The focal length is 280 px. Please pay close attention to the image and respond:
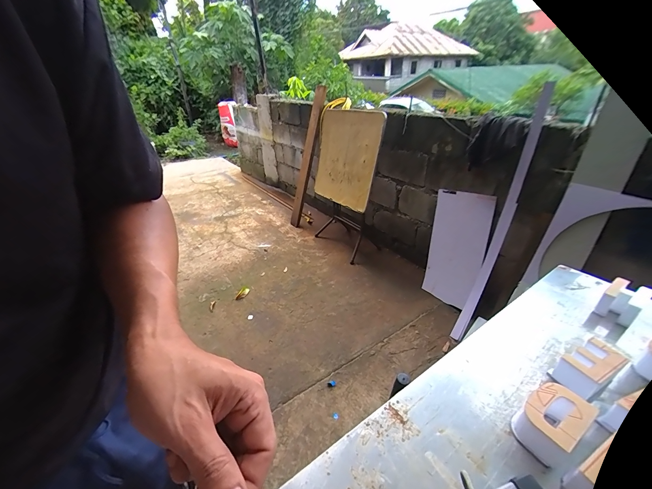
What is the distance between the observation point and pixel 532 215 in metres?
1.299

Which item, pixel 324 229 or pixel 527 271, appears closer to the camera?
pixel 527 271

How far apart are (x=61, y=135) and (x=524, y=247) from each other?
1705 mm

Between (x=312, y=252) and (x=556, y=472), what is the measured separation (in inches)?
80.67

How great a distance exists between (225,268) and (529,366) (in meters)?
2.018

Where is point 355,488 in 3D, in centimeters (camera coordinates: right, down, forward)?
(3.3, 27.5, 31.3)

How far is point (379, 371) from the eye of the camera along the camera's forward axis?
1306 mm

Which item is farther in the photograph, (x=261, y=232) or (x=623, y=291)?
(x=261, y=232)

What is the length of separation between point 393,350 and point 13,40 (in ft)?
5.058

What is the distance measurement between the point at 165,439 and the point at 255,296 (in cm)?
166.0

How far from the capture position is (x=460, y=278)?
169.9 cm

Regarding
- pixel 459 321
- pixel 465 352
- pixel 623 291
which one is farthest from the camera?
pixel 459 321

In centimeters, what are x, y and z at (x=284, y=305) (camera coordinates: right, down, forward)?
(-25.0, 37.1, 169.7)

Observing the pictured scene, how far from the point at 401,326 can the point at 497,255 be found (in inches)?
26.14

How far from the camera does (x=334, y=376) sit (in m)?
1.292

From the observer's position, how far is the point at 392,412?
1.263 feet

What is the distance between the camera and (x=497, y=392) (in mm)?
411

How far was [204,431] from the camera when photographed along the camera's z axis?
0.171 meters

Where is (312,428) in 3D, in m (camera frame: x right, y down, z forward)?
(-0.051, 0.712, 1.081)

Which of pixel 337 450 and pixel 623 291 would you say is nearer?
pixel 337 450

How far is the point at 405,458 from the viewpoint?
1.113 ft

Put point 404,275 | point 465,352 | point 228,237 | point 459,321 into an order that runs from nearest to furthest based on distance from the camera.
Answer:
1. point 465,352
2. point 459,321
3. point 404,275
4. point 228,237

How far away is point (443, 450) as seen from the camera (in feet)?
1.132
